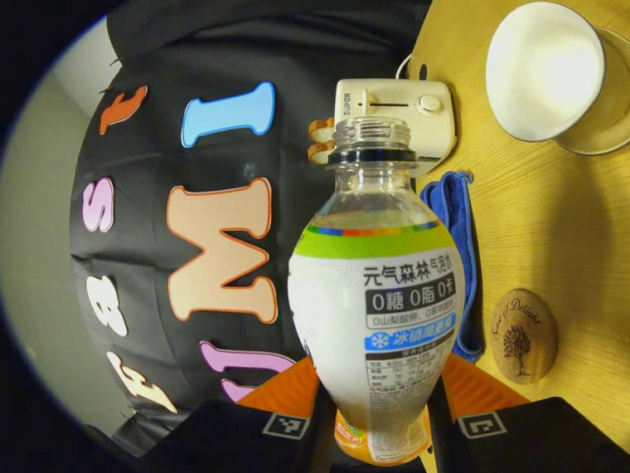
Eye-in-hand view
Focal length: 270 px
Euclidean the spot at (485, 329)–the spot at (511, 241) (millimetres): 130
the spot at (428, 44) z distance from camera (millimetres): 412
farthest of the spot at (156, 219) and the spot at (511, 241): spot at (156, 219)
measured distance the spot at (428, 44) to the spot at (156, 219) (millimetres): 938
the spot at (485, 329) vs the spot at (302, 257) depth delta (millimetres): 167
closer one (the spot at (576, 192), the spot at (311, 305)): spot at (311, 305)
